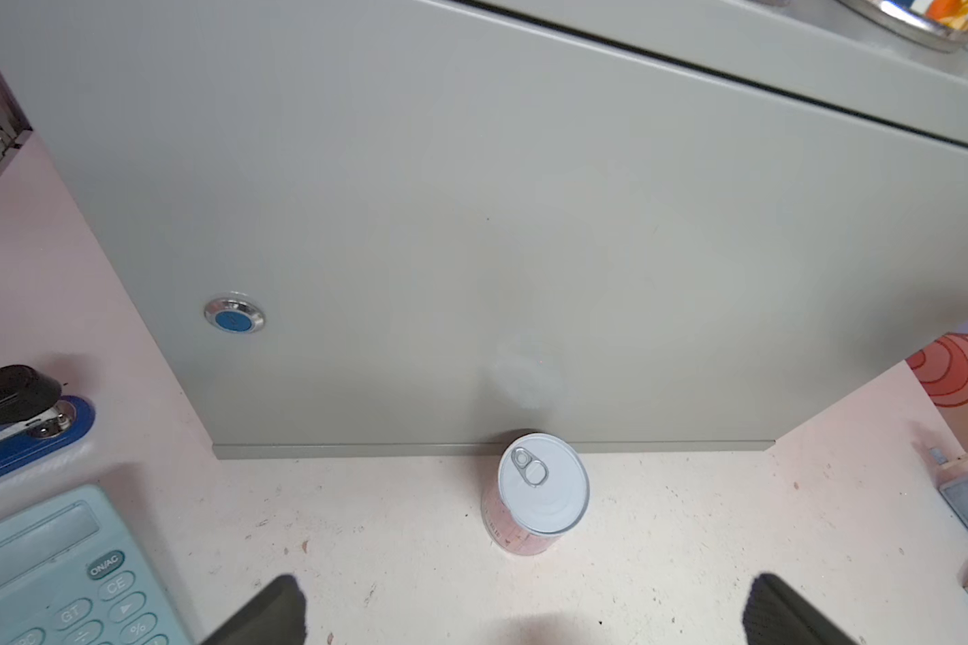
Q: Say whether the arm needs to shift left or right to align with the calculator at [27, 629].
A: Going by the photo, left.
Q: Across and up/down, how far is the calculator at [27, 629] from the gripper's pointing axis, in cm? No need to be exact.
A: The in-plane displacement from the gripper axis to the calculator at [27, 629] amounts to 28 centimetres to the left and 16 centimetres down.
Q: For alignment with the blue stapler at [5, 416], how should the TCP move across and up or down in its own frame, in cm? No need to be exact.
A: Aligning the claw with the blue stapler at [5, 416] in the gripper's own frame takes 33 centimetres to the left and 8 centimetres down.
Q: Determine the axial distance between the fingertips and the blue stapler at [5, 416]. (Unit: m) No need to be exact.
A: It's 0.18 metres.
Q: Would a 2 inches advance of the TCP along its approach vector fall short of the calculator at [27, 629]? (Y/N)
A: Y
